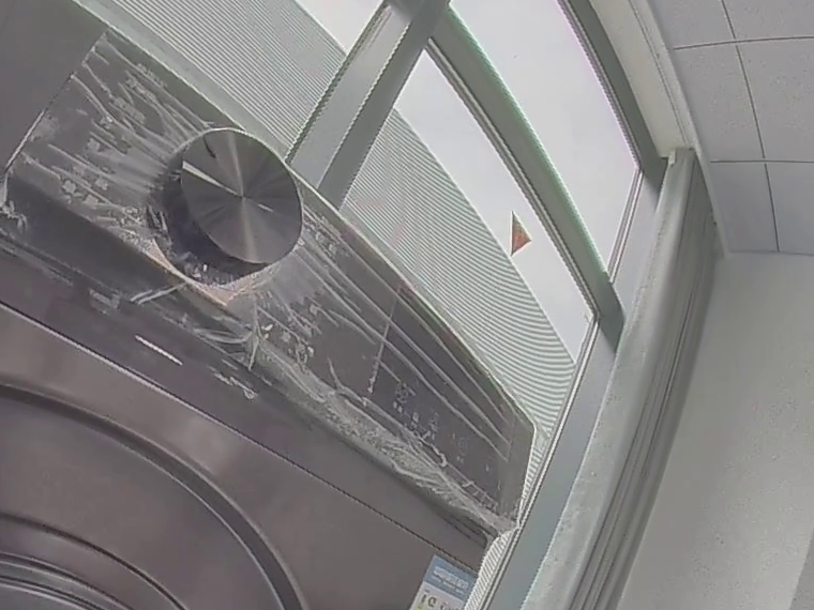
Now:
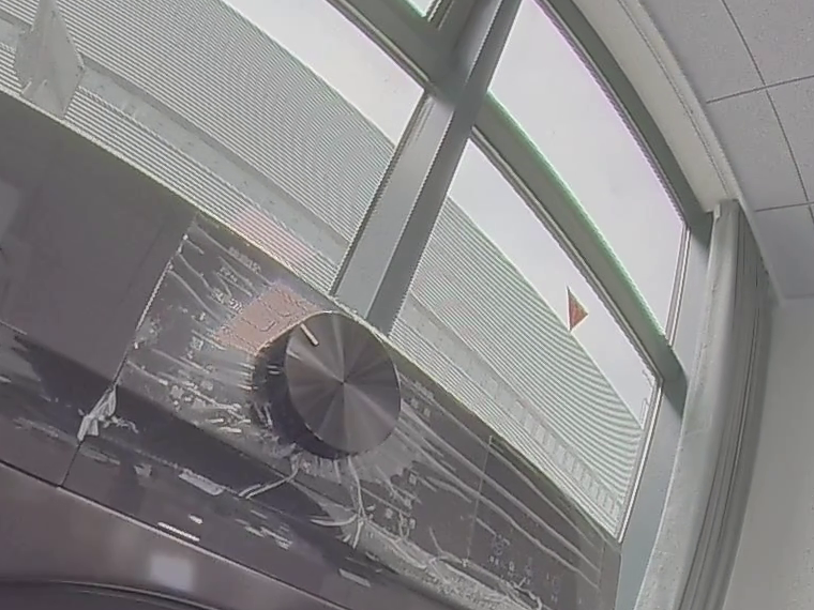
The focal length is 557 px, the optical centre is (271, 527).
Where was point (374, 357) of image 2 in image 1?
[273, 173]
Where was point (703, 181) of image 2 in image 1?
[661, 125]
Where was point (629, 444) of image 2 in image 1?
[559, 378]
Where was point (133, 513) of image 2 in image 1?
[21, 307]
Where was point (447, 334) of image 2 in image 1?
[385, 245]
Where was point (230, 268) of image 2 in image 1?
[136, 81]
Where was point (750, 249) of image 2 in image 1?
[700, 199]
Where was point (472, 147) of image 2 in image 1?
[427, 59]
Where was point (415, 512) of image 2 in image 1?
[314, 341]
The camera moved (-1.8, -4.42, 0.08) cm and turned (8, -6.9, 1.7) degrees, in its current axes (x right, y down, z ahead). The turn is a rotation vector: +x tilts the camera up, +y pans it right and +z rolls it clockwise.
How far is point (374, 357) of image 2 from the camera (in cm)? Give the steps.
In image 1: (273, 173)
Lens distortion: too large to triangulate
Depth by eye ≈ 22.5 cm
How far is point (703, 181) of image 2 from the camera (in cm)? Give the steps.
In image 1: (661, 125)
Lens distortion: too large to triangulate
Depth by eye ≈ 174.4 cm
